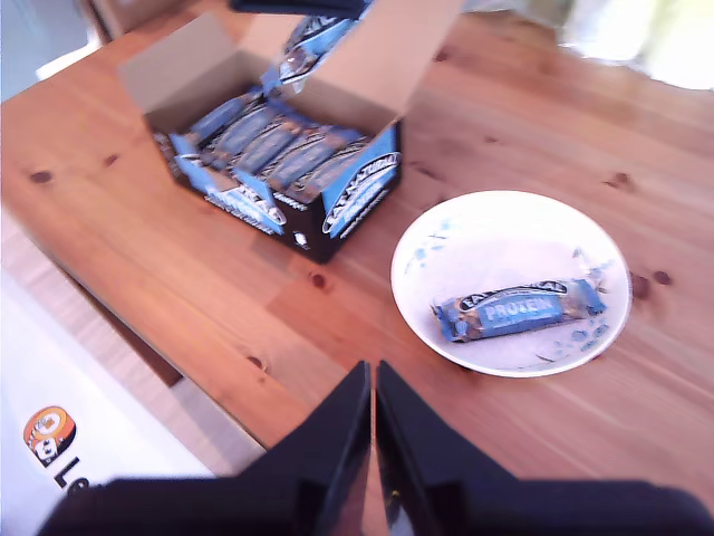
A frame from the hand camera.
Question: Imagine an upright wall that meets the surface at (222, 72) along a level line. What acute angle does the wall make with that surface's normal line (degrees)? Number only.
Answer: 88

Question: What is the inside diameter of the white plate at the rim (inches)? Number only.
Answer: 7.2

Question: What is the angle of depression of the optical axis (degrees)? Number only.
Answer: 52

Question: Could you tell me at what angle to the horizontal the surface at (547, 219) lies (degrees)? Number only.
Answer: 51

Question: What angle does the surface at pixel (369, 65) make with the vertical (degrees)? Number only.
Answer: 60

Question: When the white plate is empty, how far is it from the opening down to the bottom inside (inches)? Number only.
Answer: 1.2

